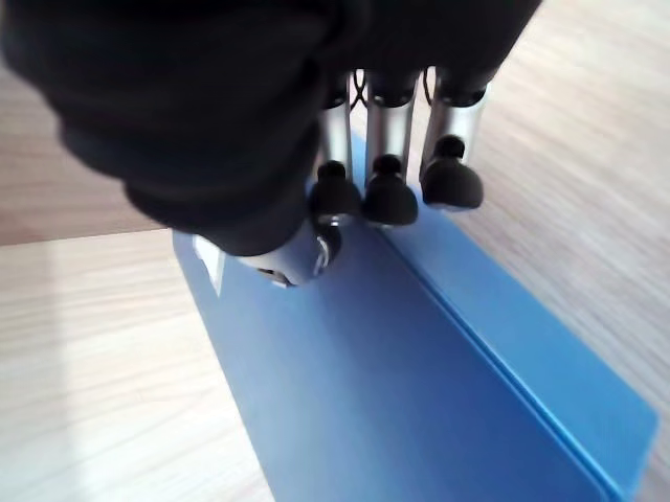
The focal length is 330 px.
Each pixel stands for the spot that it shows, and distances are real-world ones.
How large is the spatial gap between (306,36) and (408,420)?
11.7 centimetres

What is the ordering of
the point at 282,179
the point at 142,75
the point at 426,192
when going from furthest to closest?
the point at 426,192, the point at 282,179, the point at 142,75

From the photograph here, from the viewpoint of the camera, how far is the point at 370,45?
72 millimetres

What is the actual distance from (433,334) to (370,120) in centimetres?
8.3

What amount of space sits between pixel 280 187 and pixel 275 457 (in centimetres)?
20.5

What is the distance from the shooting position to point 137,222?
0.37 m

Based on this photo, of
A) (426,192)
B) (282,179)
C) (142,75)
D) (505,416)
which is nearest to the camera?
(142,75)

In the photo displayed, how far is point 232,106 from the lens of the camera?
5.3cm

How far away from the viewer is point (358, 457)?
145mm

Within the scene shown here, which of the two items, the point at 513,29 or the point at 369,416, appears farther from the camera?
the point at 369,416

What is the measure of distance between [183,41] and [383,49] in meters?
0.05

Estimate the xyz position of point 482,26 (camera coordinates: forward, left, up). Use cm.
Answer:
(7.1, -3.5, 5.2)

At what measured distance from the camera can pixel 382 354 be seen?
0.402ft

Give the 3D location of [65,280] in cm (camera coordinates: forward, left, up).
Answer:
(31.7, 24.3, -1.3)

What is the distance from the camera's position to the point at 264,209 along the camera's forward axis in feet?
0.24

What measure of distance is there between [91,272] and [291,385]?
26.0 centimetres

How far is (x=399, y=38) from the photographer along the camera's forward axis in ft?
0.23

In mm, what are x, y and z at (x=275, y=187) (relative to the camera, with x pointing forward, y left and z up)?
(71, 9, 17)

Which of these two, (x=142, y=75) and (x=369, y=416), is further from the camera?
(x=369, y=416)

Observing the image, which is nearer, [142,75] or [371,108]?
[142,75]

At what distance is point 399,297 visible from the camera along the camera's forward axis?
0.375 feet

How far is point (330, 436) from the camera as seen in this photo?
0.523ft

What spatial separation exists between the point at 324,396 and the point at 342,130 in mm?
120
